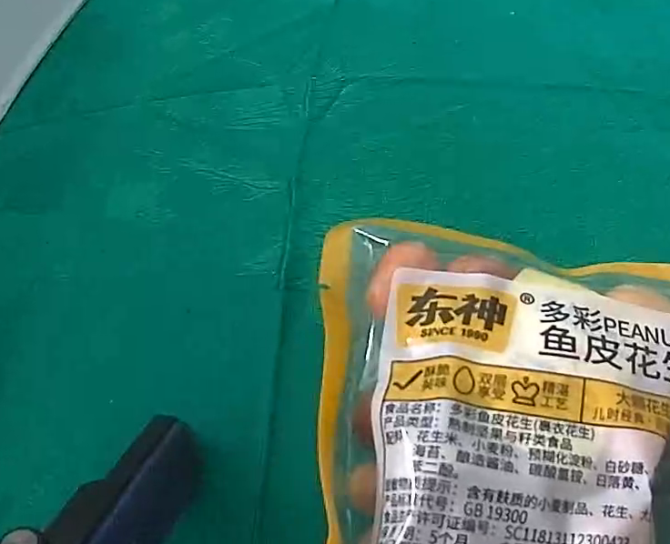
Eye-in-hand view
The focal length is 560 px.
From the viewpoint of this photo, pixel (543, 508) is 7.8 cm away.
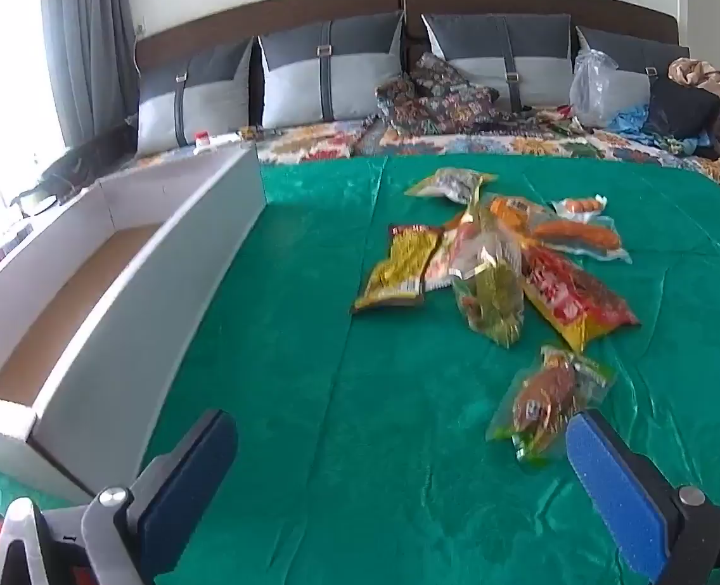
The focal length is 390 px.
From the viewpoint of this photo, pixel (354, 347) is 32.9 cm away.
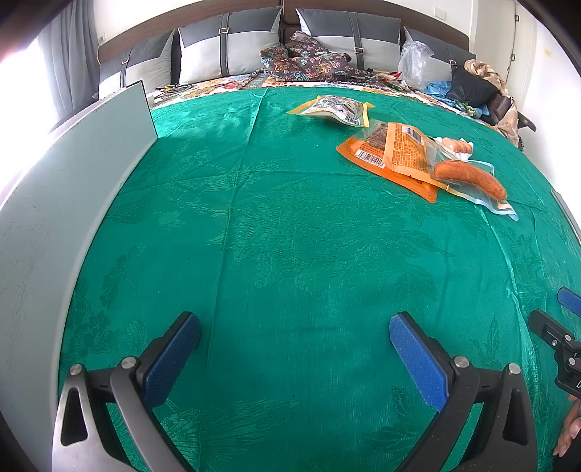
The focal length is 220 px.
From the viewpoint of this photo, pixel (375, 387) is 9.1 cm away.
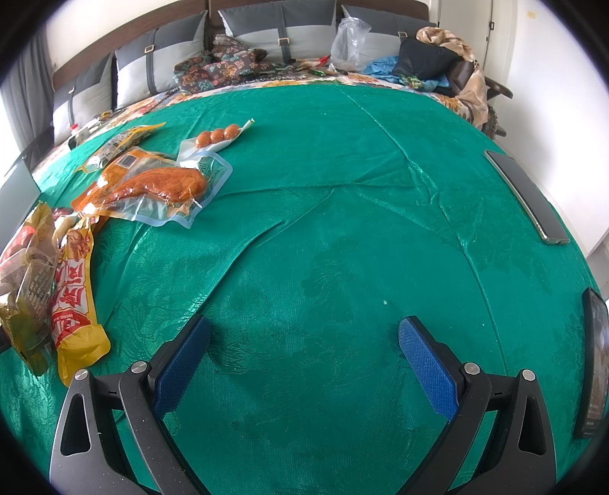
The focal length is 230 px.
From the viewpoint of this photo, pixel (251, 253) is 14.4 cm away.
